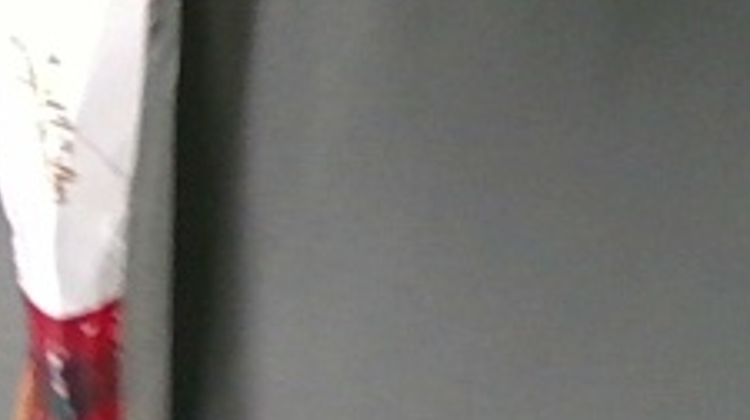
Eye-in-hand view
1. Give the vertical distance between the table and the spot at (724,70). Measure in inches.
Roughly 0.0 in
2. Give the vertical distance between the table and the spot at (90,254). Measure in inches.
Roughly 4.1 in
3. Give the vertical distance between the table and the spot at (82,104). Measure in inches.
Roughly 4.0 in
